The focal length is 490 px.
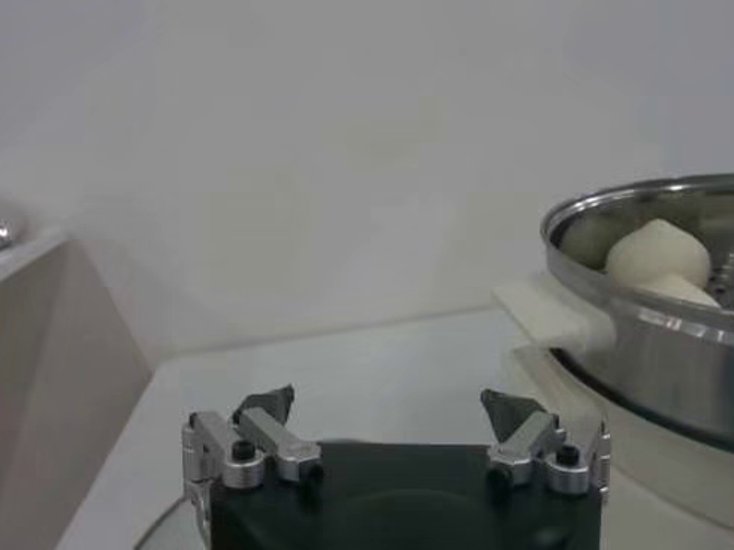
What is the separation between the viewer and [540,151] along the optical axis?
2.035 feet

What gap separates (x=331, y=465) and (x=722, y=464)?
21.3 cm

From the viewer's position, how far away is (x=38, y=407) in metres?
0.725

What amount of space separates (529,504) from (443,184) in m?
0.531

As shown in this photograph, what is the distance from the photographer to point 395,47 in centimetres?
56.2

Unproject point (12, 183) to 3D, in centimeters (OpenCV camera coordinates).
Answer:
(-43.2, -11.2, 60.1)

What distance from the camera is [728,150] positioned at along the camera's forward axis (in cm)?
63.6

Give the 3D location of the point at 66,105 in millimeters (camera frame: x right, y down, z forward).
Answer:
(-348, -196, 570)

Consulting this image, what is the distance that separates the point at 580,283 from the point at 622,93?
429mm

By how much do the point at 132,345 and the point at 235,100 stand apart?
0.371m

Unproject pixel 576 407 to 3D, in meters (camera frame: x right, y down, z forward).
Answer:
(0.129, 0.081, 0.300)

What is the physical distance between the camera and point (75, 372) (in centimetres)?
70.7

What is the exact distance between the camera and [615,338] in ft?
0.875

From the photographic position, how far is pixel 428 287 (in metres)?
0.687

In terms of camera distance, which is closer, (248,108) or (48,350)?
(248,108)

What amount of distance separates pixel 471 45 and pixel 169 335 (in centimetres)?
54.5

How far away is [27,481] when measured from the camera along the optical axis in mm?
771

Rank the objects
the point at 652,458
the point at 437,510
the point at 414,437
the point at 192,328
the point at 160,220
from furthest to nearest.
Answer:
the point at 192,328, the point at 160,220, the point at 414,437, the point at 652,458, the point at 437,510

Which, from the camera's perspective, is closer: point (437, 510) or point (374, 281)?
point (437, 510)

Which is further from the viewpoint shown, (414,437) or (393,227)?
(393,227)

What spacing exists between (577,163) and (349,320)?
1.211 feet

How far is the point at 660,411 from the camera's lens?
0.257 meters

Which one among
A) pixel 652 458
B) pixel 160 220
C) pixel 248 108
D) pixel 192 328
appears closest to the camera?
pixel 652 458
